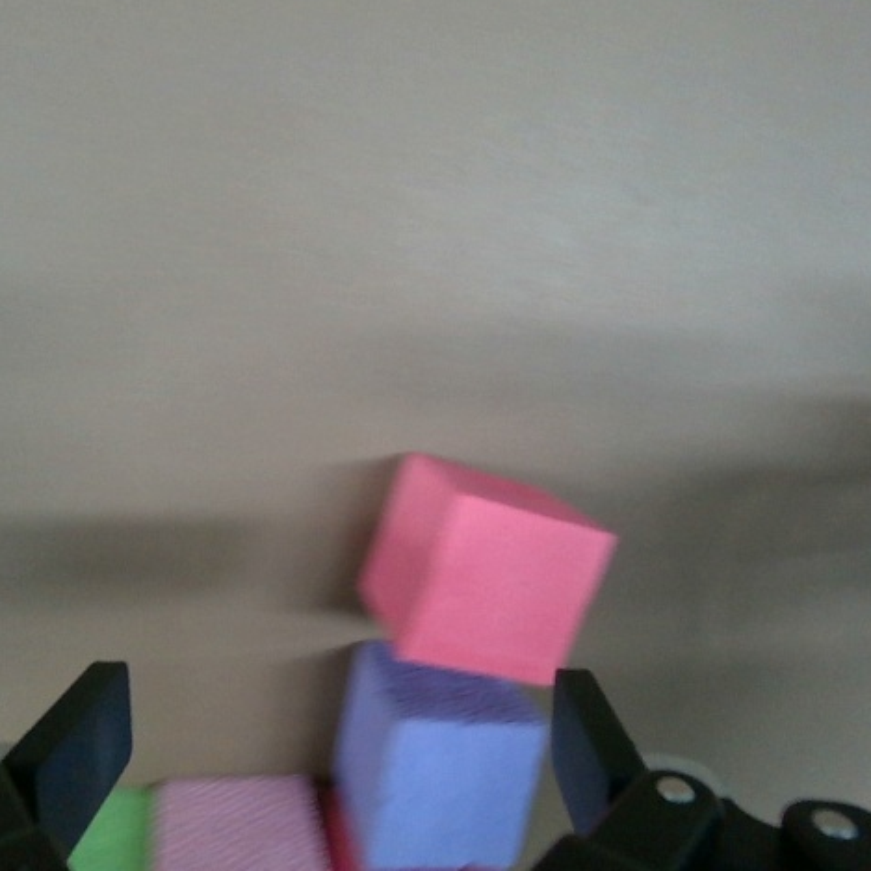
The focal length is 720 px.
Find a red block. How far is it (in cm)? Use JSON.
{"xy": [483, 572], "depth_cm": 22.7}
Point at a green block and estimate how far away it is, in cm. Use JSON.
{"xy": [112, 844], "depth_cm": 25.8}
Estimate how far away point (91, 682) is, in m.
0.137
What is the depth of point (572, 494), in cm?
30.4
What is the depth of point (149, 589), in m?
0.269
